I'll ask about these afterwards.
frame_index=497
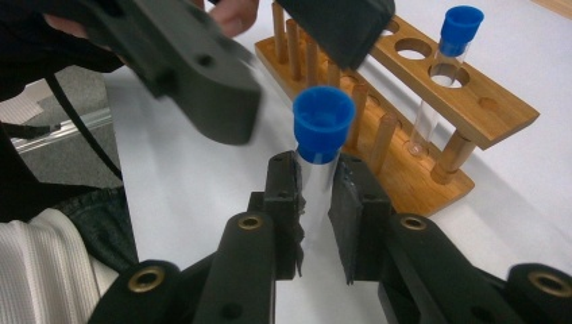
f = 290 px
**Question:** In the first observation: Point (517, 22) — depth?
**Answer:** 33.8 cm

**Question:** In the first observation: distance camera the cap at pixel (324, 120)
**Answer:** 7.0 cm

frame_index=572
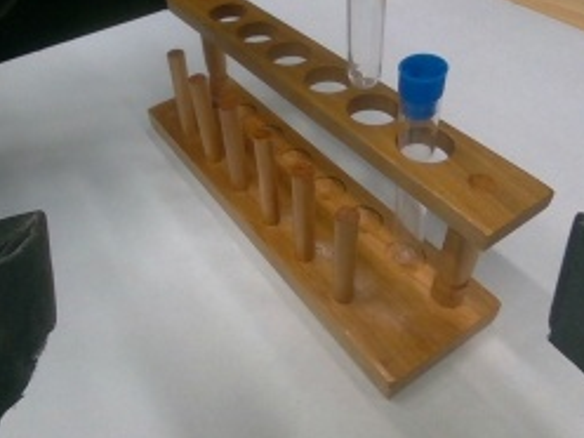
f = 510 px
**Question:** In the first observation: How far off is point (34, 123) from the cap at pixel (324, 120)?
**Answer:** 155.1 cm

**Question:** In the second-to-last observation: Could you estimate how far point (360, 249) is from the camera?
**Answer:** 7.6 cm

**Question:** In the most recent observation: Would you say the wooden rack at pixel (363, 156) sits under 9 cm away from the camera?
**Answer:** no

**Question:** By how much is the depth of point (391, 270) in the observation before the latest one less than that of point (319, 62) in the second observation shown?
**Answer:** 17.6 cm

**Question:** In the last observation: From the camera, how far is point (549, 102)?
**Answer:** 36.4 cm

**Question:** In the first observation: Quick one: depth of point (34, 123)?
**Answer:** 120.4 cm

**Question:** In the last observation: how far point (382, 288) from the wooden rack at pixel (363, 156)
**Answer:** 6.8 cm

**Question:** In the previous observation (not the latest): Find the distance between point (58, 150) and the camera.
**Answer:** 108.7 cm

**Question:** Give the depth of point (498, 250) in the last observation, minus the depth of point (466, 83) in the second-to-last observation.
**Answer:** 10.9 cm

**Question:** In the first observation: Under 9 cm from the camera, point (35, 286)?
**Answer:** no

